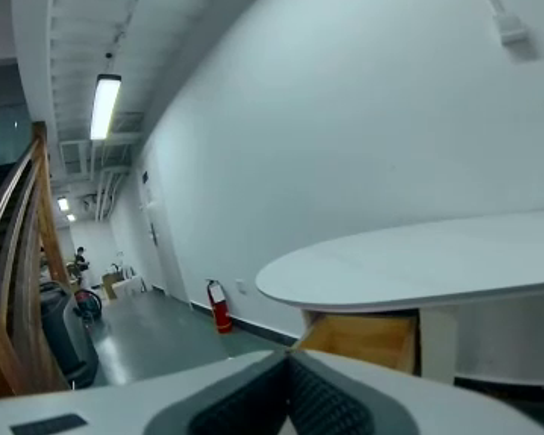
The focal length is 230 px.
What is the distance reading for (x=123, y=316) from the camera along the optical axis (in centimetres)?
281.6

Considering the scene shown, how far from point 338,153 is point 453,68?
535 millimetres

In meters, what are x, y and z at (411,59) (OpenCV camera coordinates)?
(0.478, -0.572, 0.643)

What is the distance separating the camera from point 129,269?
5.241 meters

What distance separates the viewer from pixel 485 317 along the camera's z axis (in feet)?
1.855

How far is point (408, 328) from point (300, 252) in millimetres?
393

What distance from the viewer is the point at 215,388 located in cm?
6.8

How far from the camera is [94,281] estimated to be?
5293mm

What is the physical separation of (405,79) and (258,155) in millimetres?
827

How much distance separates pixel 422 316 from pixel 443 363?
14.6 cm

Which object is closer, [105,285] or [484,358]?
[484,358]

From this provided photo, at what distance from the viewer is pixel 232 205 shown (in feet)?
5.085

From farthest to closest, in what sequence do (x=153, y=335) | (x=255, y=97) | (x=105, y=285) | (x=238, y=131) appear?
1. (x=105, y=285)
2. (x=153, y=335)
3. (x=238, y=131)
4. (x=255, y=97)

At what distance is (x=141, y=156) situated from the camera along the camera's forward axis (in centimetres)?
300.2

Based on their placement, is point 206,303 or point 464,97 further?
point 206,303

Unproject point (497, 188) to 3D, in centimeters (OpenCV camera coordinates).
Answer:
(69.8, -10.5, 52.0)

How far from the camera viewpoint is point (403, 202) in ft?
2.482

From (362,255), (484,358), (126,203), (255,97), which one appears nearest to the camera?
(362,255)

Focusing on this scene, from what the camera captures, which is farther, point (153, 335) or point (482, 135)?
point (153, 335)

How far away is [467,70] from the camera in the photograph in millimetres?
520

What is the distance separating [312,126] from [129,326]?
296.0cm

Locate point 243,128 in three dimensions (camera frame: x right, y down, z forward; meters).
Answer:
(-0.177, -0.540, 1.343)

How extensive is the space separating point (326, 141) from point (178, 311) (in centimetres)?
264.5
